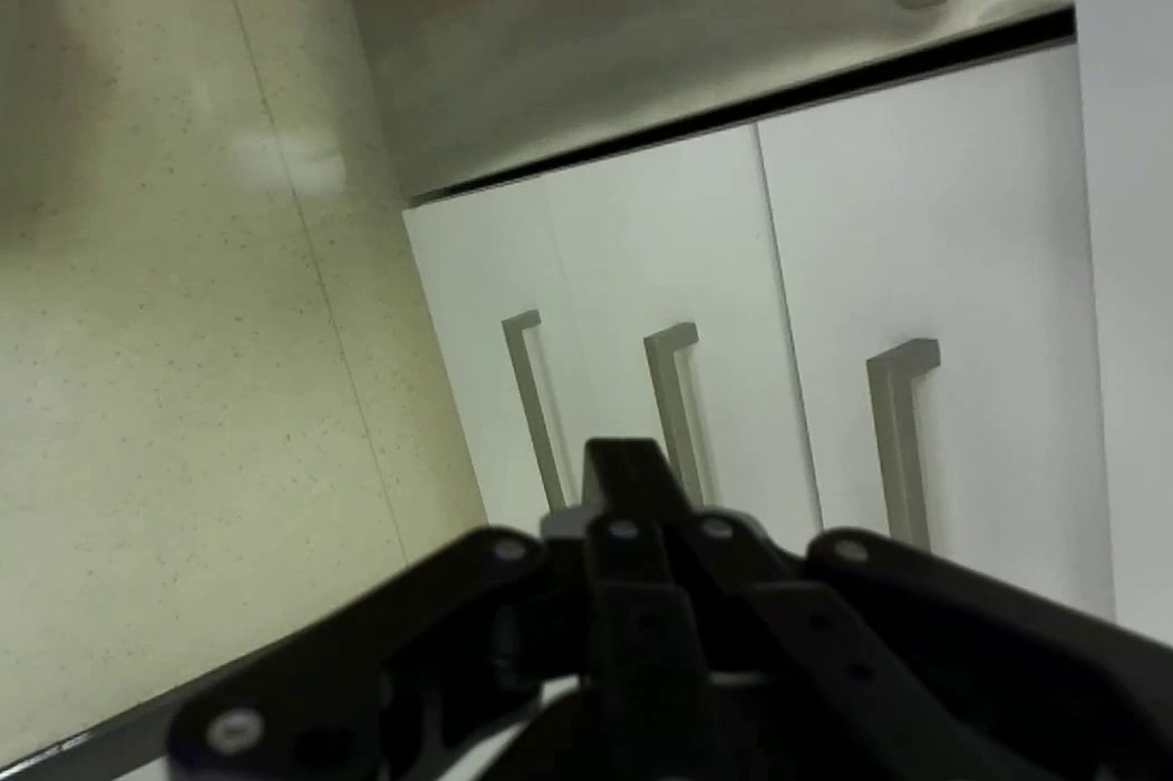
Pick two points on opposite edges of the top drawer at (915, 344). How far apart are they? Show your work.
Physical size ≈ 13.9 cm
Edges: (797, 352), (1096, 332)
Size in pixels = √((1096 − 797)² + (352 − 332)²) = 300 px
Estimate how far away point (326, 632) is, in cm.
10.2
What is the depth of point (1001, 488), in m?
0.366
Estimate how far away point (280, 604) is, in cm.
102.8
